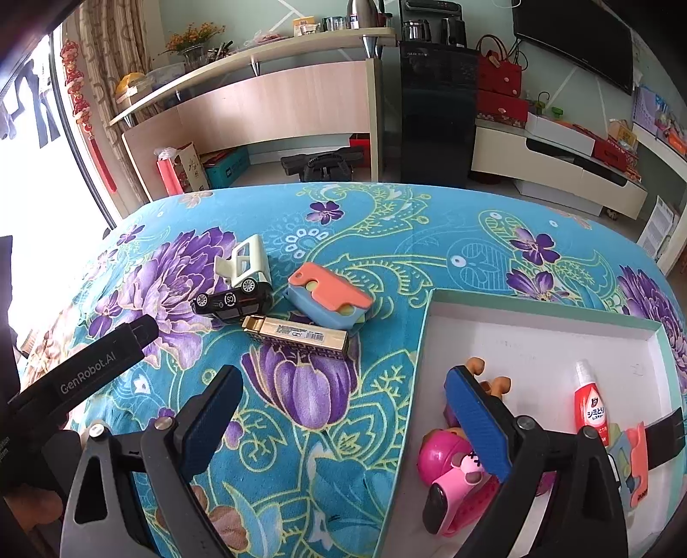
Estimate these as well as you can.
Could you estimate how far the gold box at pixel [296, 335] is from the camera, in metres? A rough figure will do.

0.19 metres

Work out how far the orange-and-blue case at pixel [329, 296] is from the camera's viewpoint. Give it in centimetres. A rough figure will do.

20 centimetres

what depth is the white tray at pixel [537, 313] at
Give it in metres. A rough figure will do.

0.17 metres

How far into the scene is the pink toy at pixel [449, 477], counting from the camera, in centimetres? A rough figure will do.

9 centimetres

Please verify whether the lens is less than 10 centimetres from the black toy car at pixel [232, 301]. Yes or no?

no

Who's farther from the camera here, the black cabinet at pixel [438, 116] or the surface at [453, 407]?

the black cabinet at pixel [438, 116]

